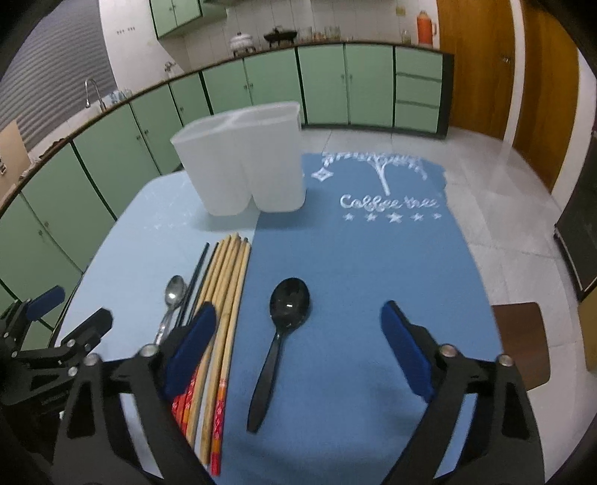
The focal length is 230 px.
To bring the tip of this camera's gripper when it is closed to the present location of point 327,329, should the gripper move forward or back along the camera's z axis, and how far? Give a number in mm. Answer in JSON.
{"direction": "forward", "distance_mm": 53}

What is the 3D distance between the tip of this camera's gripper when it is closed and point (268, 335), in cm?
7.5

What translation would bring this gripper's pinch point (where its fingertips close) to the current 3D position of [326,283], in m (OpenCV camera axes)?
(0.025, 0.001, 0.084)

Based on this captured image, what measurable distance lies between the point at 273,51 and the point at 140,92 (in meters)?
1.06

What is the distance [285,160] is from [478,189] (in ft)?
4.59

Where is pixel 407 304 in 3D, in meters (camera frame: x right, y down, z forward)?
(0.098, 0.054, 0.186)

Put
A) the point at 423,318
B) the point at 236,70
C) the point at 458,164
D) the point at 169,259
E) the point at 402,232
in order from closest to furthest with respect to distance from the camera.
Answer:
1. the point at 423,318
2. the point at 402,232
3. the point at 169,259
4. the point at 458,164
5. the point at 236,70

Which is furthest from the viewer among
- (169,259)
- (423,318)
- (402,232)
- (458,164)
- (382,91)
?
(382,91)

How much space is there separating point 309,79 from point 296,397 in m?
1.94

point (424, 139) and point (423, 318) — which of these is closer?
point (423, 318)

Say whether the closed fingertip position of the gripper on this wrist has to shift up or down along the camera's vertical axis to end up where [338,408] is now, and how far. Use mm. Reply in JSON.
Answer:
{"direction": "down", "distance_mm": 86}

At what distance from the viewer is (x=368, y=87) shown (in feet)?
4.56

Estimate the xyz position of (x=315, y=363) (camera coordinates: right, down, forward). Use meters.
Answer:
(0.013, 0.095, 0.164)

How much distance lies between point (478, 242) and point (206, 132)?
1110 mm

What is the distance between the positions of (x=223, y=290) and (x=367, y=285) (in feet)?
0.46

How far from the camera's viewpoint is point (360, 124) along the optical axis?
1653 millimetres

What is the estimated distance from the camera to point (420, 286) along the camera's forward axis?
195 millimetres

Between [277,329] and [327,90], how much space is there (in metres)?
1.86

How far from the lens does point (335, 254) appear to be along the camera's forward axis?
0.23m

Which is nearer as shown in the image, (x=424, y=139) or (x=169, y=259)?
(x=169, y=259)

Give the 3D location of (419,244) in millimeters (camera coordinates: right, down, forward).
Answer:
(133, 0, 228)

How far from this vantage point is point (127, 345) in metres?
0.18

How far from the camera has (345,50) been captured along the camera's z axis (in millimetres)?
1197

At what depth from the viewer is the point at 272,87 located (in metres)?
1.58

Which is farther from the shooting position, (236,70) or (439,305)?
(236,70)

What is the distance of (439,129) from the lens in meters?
1.43

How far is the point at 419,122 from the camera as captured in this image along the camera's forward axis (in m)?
1.46
